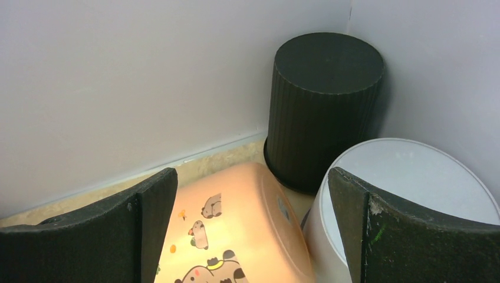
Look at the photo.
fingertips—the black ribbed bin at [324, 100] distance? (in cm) The fingertips are 27.8 cm from the black ribbed bin at [324, 100].
